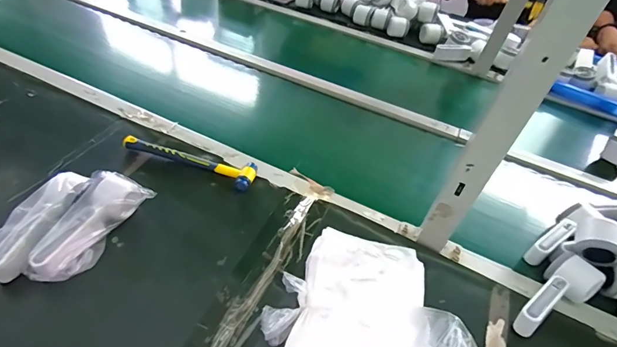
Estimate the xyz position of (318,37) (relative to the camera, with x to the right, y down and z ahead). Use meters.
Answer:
(0.051, -0.733, 2.018)

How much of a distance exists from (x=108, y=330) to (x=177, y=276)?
0.127 m

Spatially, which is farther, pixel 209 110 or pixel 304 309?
pixel 209 110

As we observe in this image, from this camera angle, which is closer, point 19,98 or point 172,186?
point 172,186

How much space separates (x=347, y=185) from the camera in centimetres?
75.0

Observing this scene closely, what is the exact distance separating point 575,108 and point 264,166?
0.883 meters

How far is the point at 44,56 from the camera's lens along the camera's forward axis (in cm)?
121.3

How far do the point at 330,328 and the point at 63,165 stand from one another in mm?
528

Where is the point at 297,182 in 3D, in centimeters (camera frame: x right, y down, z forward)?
(-2.0, 1.5, 68.1)

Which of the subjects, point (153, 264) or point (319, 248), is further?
point (153, 264)

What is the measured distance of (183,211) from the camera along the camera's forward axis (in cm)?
62.8

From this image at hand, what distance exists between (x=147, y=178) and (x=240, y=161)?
165 mm

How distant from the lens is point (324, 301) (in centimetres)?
46.0

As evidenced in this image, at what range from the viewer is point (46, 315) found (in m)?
0.522

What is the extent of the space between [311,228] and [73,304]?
36.9 cm

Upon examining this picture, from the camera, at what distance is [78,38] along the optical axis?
1.255m

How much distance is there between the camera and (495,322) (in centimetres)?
54.6

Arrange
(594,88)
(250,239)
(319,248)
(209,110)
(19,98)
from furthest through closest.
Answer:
(594,88), (209,110), (19,98), (250,239), (319,248)

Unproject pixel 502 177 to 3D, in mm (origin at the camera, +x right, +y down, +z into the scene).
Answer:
(410, 8, 824)

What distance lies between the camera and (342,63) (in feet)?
7.168

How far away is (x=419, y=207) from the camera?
73.0 cm

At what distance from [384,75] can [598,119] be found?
1.312 meters

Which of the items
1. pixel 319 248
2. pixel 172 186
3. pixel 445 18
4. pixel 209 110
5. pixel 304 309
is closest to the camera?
pixel 304 309
